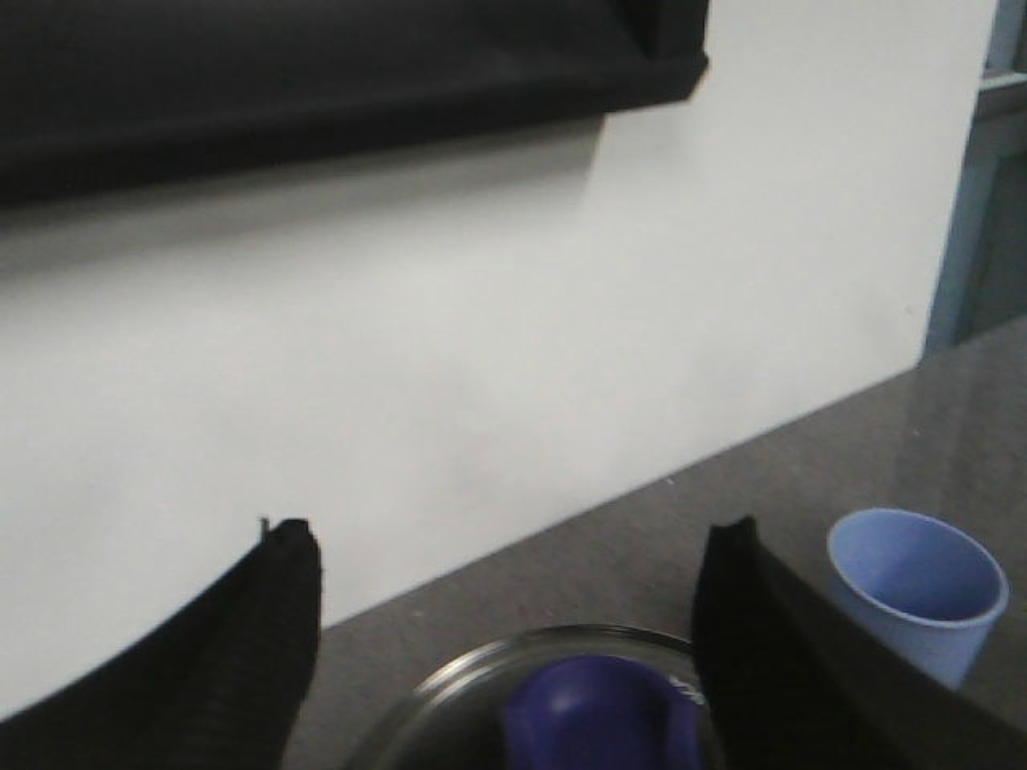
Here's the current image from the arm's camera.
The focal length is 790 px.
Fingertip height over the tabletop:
30.9 centimeters.
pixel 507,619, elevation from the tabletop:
0.0 centimeters.
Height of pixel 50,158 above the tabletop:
32.4 centimeters.
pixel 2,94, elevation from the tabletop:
34.3 centimeters.
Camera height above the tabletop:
39.5 centimeters.
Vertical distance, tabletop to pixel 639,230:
21.0 centimeters.
